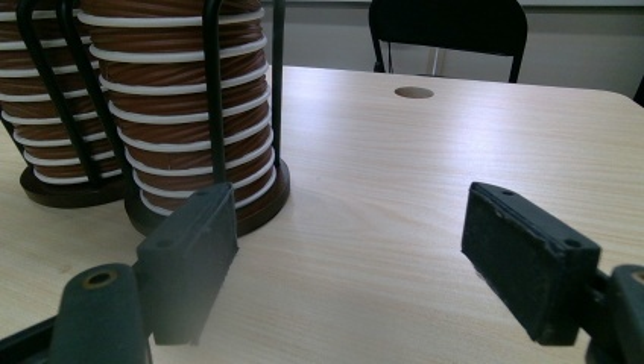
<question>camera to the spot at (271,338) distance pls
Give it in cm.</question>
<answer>14.2 cm</answer>
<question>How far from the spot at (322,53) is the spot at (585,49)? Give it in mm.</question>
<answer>1061 mm</answer>
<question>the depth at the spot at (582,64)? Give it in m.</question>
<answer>1.276 m</answer>
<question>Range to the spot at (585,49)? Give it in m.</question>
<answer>1.249 m</answer>
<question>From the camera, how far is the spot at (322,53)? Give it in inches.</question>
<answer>62.5 in</answer>
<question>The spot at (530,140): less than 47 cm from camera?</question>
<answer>Yes</answer>
